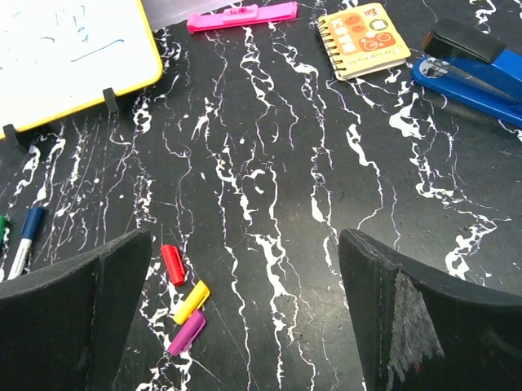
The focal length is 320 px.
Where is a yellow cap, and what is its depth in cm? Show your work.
Location: (200, 293)
Opposite edges: (179, 323), (205, 285)
Span in the image = √((205 - 179)² + (323 - 285)²) = 46 px
True span ≈ 4.1 cm
Depth = focal length · true span / span in the image = 320 · 4.1 / 46 = 28.5 cm
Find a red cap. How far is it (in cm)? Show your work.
Location: (171, 252)
Opposite edges: (168, 245), (181, 284)
Span in the image = √((181 - 168)² + (284 - 245)²) = 41 px
True span ≈ 4.1 cm
Depth = focal length · true span / span in the image = 320 · 4.1 / 41 = 32.0 cm
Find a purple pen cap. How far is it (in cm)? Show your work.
Location: (194, 325)
Opposite edges: (172, 355), (202, 313)
Span in the image = √((202 - 172)² + (355 - 313)²) = 52 px
True span ≈ 4.3 cm
Depth = focal length · true span / span in the image = 320 · 4.3 / 52 = 26.5 cm
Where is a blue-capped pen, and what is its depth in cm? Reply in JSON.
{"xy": [29, 228], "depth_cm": 37.2}
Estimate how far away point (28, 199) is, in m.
0.41
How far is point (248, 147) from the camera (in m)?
0.36
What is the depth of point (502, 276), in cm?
25.0
